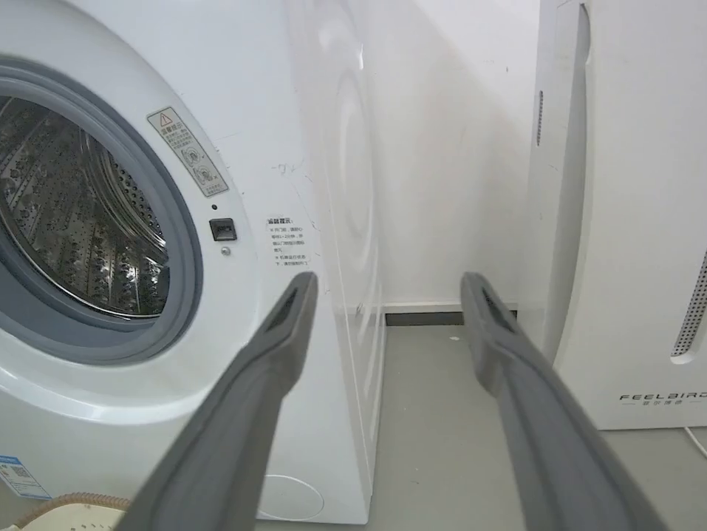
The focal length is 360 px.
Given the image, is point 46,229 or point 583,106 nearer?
point 583,106

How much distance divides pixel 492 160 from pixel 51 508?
92.0 centimetres

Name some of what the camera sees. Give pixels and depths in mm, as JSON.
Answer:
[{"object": "slanted white appliance", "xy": [650, 259], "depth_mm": 437}]

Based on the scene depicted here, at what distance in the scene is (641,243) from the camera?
430mm

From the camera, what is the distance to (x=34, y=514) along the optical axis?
1.531ft

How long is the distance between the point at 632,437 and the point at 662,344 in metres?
0.218

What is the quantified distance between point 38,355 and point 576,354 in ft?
2.448

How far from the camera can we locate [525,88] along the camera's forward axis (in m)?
0.692

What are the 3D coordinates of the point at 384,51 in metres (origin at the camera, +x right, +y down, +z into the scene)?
(0.061, -0.422, 0.706)

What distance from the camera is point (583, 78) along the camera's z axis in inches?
15.44

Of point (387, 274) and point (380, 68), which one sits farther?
point (387, 274)

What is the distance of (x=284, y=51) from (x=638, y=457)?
2.541 ft

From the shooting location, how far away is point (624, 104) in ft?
1.218

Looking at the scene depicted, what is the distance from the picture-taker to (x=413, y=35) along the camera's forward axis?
68.8 cm

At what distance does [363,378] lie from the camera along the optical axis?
53.4 cm

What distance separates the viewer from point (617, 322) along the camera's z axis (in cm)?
48.8

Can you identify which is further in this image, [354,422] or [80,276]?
[80,276]

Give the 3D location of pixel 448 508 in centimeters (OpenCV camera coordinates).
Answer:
(14.8, 37.9, 55.0)
